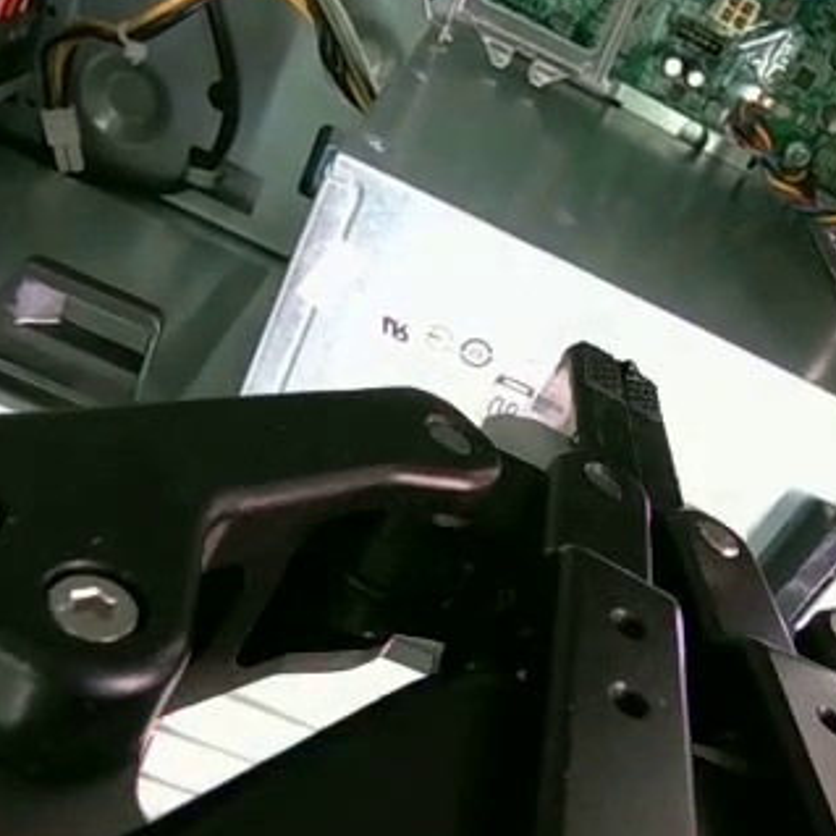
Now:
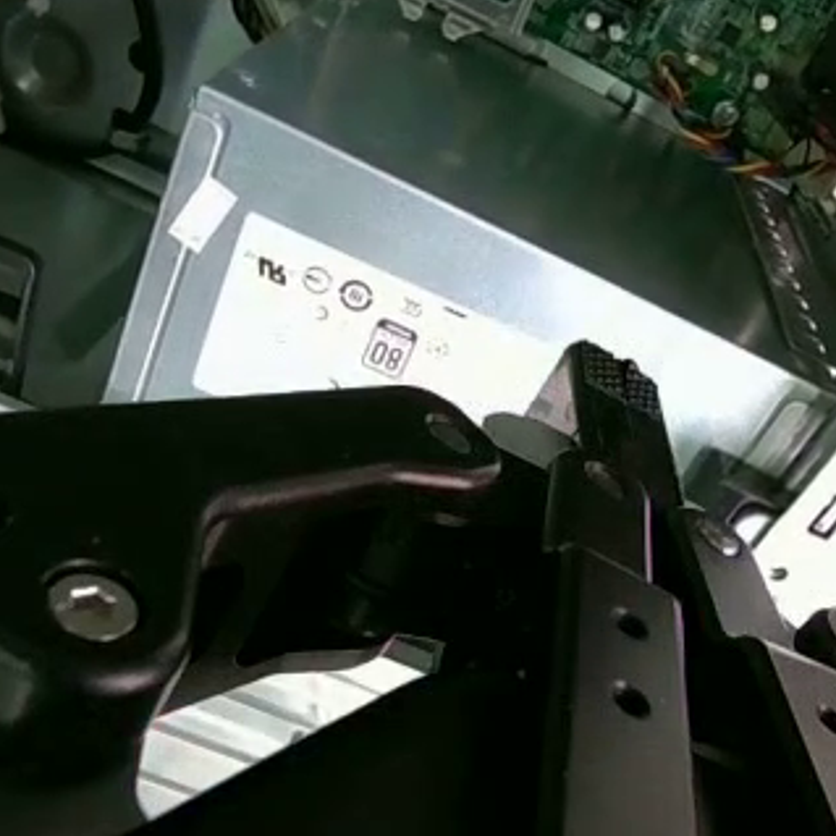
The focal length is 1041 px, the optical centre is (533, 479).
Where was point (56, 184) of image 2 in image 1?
[134, 221]
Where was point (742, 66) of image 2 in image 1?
[816, 109]
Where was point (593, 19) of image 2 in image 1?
[673, 65]
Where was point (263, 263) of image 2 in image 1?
[387, 322]
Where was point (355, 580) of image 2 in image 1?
on the gripper
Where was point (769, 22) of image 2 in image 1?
out of view
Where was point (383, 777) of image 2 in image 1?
on the gripper
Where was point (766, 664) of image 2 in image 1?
on the gripper
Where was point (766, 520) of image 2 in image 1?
out of view
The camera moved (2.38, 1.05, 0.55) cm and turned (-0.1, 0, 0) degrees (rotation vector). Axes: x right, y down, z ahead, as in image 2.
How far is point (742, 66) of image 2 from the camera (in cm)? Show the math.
In image 1: (816, 109)
Lens distortion: small
With the camera's turn undone = (816, 109) rotated by (0.1, 0, 0) degrees = (816, 107)
Disparity in x = 816 − 742 = 74 px
Pixels from centre = 816 − 533 = 283 px
Depth = (focal length × move right − pixels from centre × move ahead) ÷ disparity = (1041 × 2.38 − 283 × 0.55) ÷ 74 = (2477.58 − 155.65) ÷ 74 = 2321.93 ÷ 74 = 31.4 cm
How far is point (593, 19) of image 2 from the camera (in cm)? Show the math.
In image 1: (673, 65)
Lens distortion: small
With the camera's turn undone = (673, 65) rotated by (0.1, 0, 0) degrees = (673, 63)
Disparity in x = 673 − 593 = 80 px
Pixels from centre = 673 − 533 = 140 px
Depth = (focal length × move right − pixels from centre × move ahead) ÷ disparity = (1041 × 2.38 − 140 × 0.55) ÷ 80 = (2477.58 − 77) ÷ 80 = 2400.58 ÷ 80 = 30.0 cm
